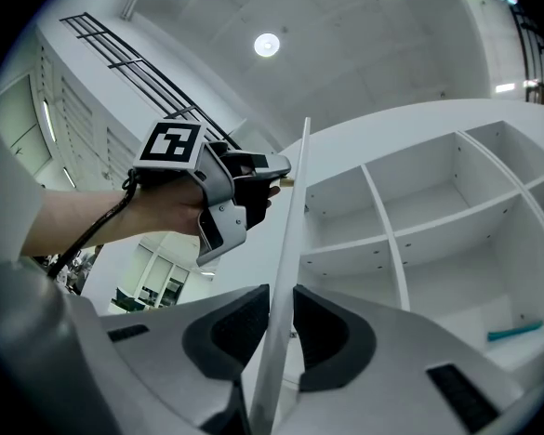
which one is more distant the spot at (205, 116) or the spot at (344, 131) the spot at (205, 116)
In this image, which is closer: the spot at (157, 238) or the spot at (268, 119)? the spot at (268, 119)
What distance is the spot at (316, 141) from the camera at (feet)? 5.1 feet
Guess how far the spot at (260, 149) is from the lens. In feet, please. 15.1 feet
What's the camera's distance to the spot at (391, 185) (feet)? 1.5 feet
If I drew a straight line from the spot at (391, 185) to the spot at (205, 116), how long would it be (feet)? 8.9 feet
